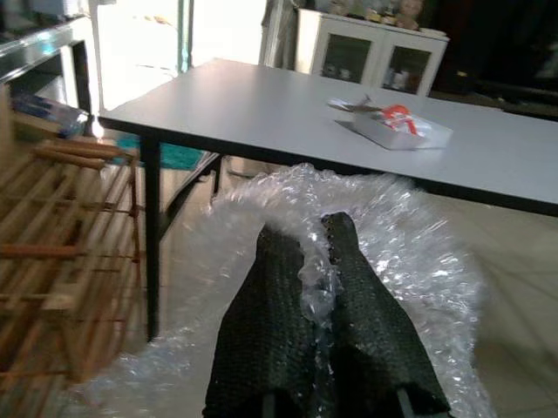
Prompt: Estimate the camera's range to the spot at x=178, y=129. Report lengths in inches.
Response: About 18.8 in from the camera.

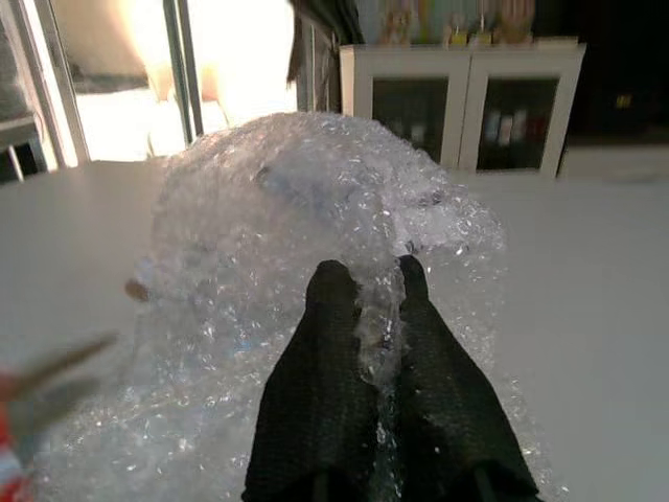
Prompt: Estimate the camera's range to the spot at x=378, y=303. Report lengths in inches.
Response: About 3.0 in from the camera.

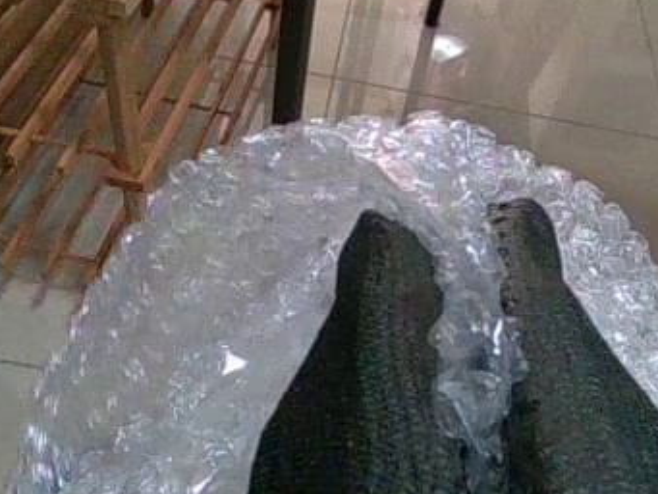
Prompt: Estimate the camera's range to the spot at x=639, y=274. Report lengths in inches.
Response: About 5.2 in from the camera.

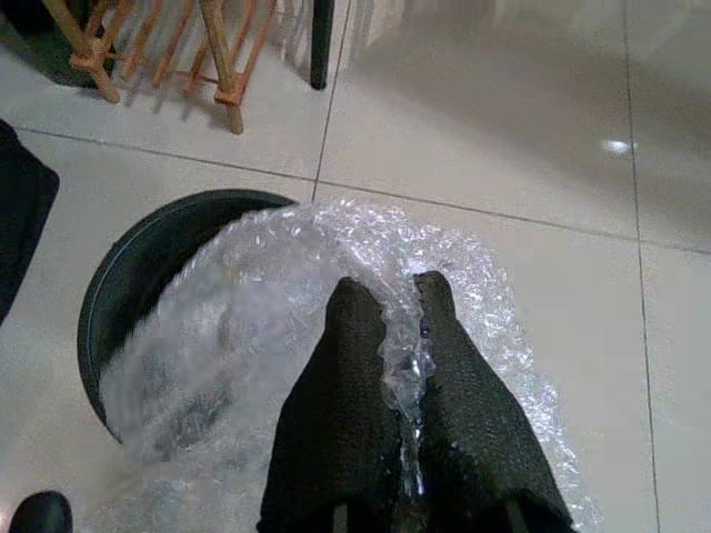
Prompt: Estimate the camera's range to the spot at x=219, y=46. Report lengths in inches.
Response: About 21.5 in from the camera.

